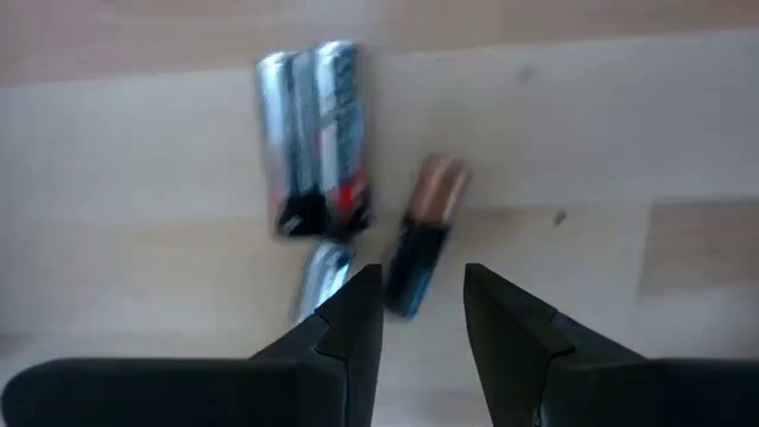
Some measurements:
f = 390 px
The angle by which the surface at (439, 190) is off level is 5°.
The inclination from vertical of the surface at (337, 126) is 64°.
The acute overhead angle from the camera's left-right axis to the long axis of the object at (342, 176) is 89°.
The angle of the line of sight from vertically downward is 20°.
